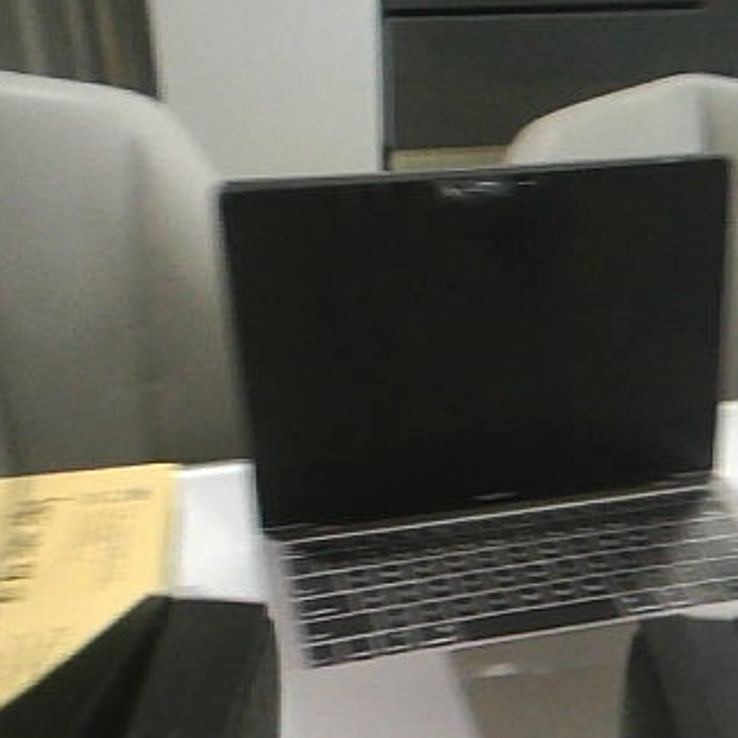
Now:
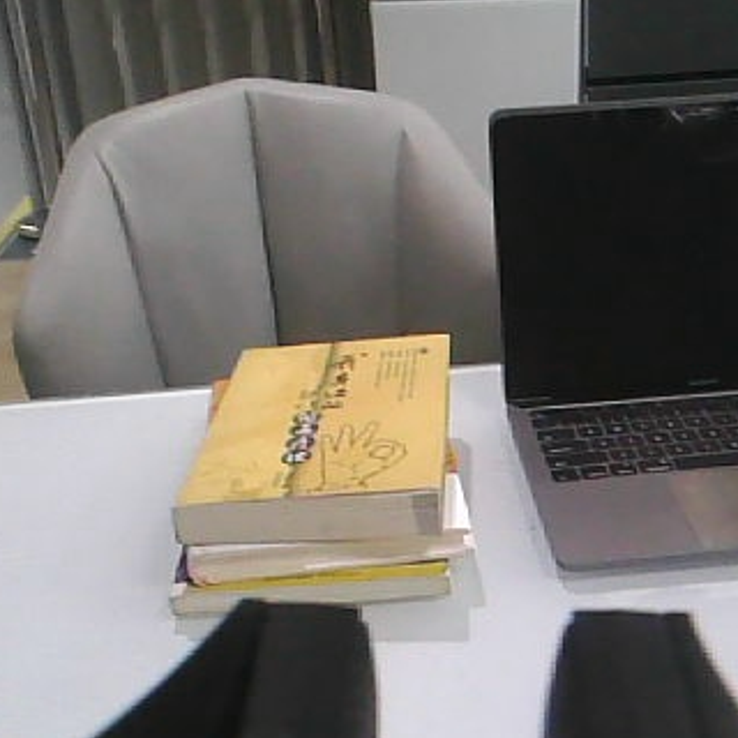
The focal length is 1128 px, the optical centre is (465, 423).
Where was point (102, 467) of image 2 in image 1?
out of view
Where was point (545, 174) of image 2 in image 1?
[294, 261]
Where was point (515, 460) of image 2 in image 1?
hidden
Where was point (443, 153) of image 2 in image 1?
[190, 169]
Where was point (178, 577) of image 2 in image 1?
out of view
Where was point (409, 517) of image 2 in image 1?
out of view
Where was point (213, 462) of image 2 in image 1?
out of view
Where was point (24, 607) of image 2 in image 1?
out of view
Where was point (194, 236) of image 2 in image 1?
out of view
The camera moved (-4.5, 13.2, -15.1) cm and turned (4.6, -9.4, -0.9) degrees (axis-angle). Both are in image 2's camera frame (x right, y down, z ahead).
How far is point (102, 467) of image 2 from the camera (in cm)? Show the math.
Match in image 1: out of view, so can't triangulate
Depth ≈ 77.7 cm
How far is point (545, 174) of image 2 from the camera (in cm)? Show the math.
Match in image 1: (294, 261)
Lens distortion: small
Without the rotation = (294, 261) rotated by (-4.6, 9.4, 0.9) degrees = (483, 353)
Parallax in y = 353 − 174 = 179 px
Pixels from centre = 353 − 423 = -70 px
Depth = (focal length × move down − pixels from centre × move ahead) ÷ parallax = (1128 × 13.2 − (-70) × (-15.1)) ÷ 179 = (14889.6 − 1057) ÷ 179 = 13832.6 ÷ 179 = 77.3 cm
